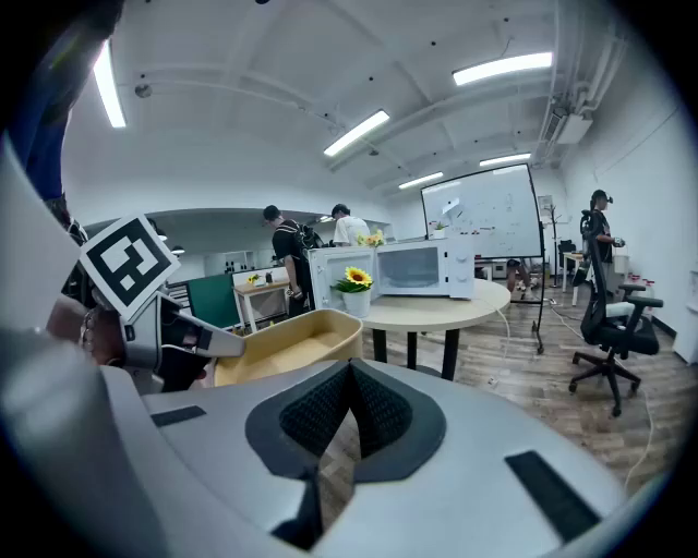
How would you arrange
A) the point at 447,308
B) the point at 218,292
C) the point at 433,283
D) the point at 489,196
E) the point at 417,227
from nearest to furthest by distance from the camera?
the point at 447,308 < the point at 433,283 < the point at 489,196 < the point at 218,292 < the point at 417,227

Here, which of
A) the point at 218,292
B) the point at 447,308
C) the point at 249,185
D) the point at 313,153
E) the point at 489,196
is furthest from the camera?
the point at 313,153

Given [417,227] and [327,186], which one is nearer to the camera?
[327,186]

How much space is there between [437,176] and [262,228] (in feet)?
14.724

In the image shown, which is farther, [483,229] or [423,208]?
[423,208]

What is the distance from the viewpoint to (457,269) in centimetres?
57.1

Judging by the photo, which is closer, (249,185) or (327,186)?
(249,185)

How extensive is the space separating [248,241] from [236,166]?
1572mm

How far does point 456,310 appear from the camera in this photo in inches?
19.88

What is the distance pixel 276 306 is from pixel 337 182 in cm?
332.6

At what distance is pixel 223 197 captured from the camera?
86.61 inches

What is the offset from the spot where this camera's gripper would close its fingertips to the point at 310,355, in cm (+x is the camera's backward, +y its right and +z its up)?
(-10.2, -4.8, -5.3)

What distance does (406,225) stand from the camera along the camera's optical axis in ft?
16.035

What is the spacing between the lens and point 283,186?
2.956m

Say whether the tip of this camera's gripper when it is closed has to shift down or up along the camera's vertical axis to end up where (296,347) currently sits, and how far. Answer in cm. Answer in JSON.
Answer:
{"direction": "down", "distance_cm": 4.9}

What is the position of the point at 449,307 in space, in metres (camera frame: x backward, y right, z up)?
(-0.534, 0.356, -0.107)

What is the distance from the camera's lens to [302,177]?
3.221 m

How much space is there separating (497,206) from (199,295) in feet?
12.819

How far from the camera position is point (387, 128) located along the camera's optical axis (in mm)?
2444

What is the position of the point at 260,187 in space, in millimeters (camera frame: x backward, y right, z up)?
(-2627, -1689, 1686)

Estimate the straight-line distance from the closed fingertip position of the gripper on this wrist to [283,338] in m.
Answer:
0.148

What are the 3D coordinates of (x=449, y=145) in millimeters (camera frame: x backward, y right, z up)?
(-2941, 2371, 3174)

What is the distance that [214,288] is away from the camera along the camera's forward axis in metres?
2.113

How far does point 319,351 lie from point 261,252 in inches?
154.03

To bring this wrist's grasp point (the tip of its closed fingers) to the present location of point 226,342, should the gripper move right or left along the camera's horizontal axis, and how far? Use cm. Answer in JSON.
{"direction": "left", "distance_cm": 12.6}

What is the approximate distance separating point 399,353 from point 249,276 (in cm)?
244.3

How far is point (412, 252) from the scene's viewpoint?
27.63 inches
